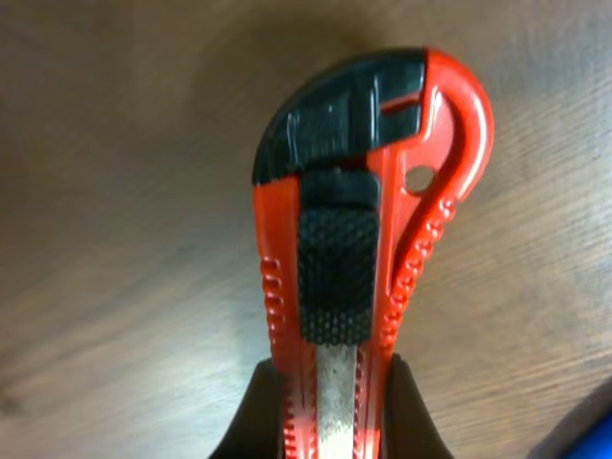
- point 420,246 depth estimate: 7 centimetres
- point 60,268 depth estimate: 14 centimetres
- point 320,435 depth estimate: 6 centimetres
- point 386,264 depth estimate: 7 centimetres
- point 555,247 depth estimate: 9 centimetres
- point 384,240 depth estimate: 7 centimetres
